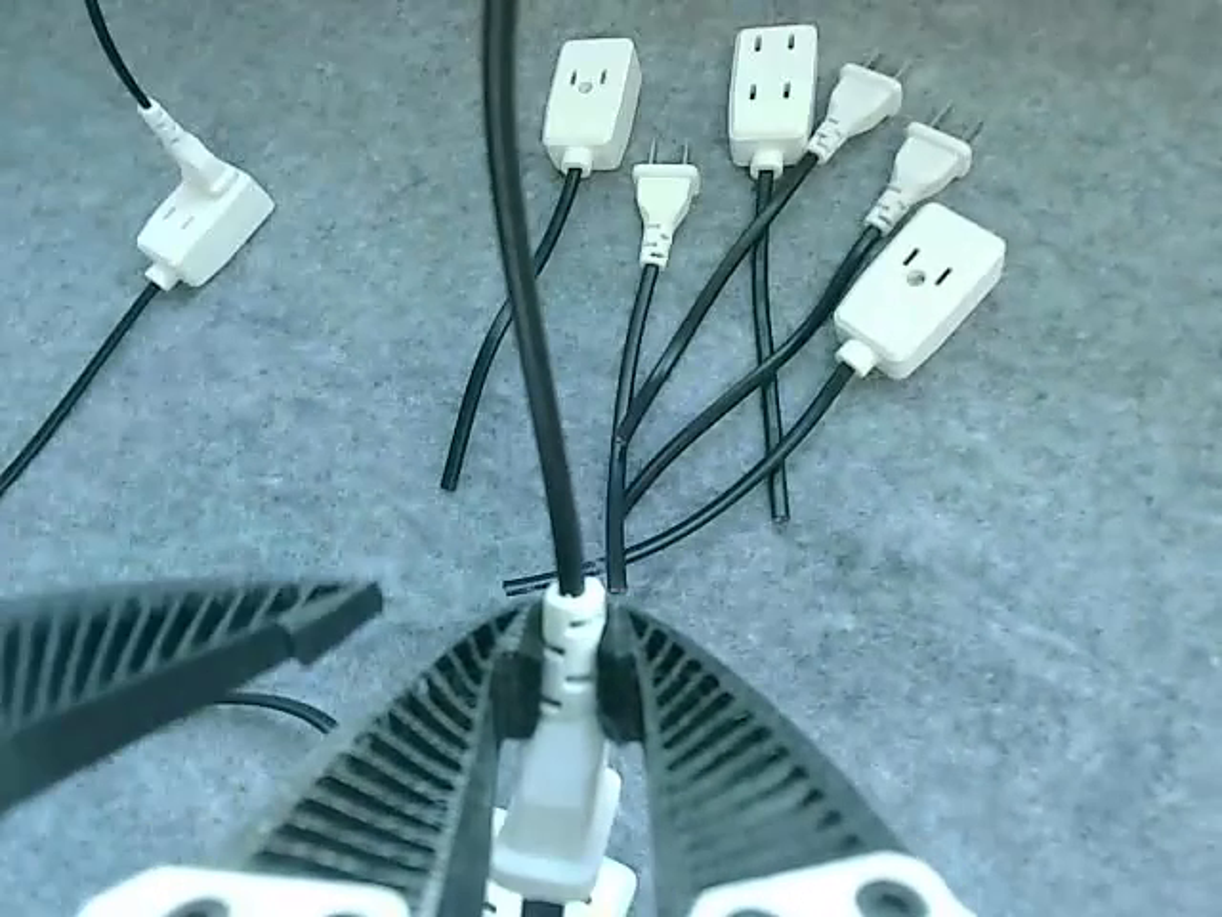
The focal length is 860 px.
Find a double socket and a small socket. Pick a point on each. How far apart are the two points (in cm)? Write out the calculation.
Double socket: at (772, 92), depth ≈ 29.9 cm
Small socket: at (590, 100), depth ≈ 31.9 cm
Difference across the image ≈ 6.4 cm
Depth difference = 31.9 - 29.9 = 2.0 cm
Distance = √(difference across the image² + depth difference²) = √(6.4² + 2.0²) = 6.7 cm
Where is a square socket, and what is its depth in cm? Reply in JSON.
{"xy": [919, 287], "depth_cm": 25.9}
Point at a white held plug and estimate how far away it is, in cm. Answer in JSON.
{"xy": [560, 765], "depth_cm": 12.4}
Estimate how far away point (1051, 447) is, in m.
0.25
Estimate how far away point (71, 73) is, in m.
0.43
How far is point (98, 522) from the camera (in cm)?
31.2
